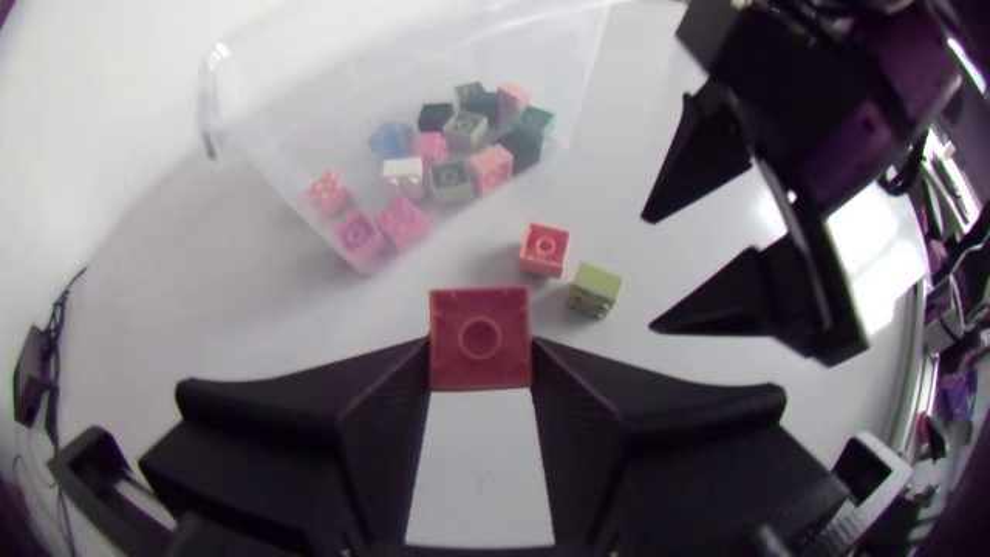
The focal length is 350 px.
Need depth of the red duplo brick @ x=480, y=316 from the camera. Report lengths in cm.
10.3 cm
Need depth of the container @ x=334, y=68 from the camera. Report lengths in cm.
11.6 cm
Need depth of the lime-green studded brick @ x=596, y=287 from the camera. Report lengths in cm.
21.5 cm
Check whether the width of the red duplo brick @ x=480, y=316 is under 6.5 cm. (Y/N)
Y
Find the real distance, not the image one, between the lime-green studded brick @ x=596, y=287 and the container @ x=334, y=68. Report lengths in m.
0.190 m
